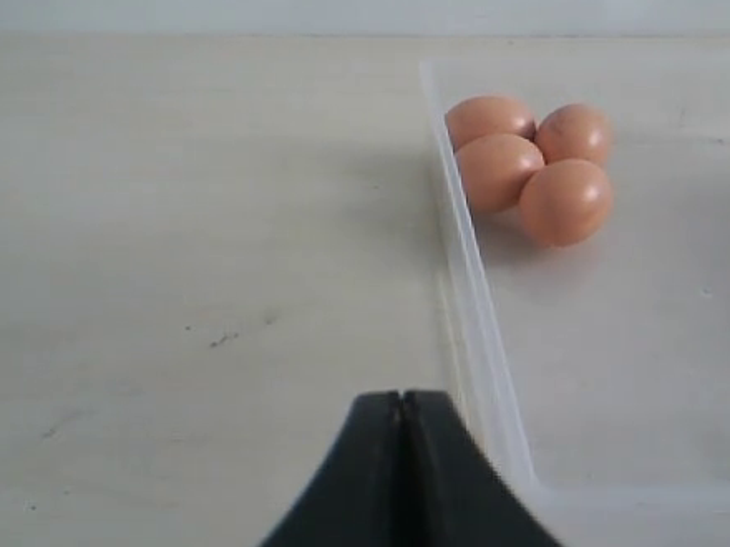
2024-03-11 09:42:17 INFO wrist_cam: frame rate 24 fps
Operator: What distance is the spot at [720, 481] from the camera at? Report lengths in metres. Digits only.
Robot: 0.312
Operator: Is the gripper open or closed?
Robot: The gripper looks closed, with its two dark fingers together.
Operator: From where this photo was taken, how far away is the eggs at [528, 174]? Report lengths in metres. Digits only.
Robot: 0.406
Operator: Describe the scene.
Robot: A pale, lightly marked surface fills the left side of the view, and a shallow translucent whitish tray sits on the right. Four brown eggs are clustered near the tray's upper left corner. Dark gripper fingers reach in from the bottom edge of the photo.
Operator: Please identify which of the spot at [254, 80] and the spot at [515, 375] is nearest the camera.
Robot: spot at [515, 375]
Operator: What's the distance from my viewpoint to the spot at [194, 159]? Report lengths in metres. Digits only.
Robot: 0.477
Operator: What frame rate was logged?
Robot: The logged frame rate was 24 fps.
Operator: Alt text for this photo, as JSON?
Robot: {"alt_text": "Four brown eggs grouped in the corner of a shallow whitish tray on a pale surface, with dark gripper fingers at the bottom edge."}
